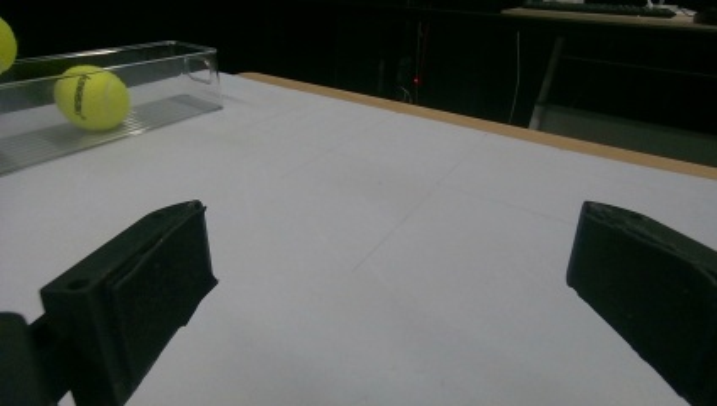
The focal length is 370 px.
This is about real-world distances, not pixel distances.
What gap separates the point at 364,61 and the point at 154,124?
1.232 meters

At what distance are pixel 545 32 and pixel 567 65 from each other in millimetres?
565

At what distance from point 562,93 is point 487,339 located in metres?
1.623

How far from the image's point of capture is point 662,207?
0.303 m

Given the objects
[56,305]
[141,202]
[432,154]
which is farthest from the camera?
[432,154]

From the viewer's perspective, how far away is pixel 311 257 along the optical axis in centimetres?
23.6

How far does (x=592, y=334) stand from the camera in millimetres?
191

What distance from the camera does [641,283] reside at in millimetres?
71

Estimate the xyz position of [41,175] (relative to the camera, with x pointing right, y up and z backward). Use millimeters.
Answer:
(-277, 24, -320)

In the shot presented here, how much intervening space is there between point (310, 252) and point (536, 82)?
156.8 centimetres

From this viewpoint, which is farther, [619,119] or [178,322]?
[619,119]

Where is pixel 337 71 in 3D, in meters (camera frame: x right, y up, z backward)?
(-0.085, 0.547, -1.535)

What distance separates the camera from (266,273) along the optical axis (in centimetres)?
22.3

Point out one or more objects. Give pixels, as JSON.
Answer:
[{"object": "tray", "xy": [169, 58]}]

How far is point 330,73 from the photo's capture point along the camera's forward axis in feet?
5.217

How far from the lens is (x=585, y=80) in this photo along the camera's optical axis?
1454mm

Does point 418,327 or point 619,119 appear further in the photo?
point 619,119

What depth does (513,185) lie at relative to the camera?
0.325 metres
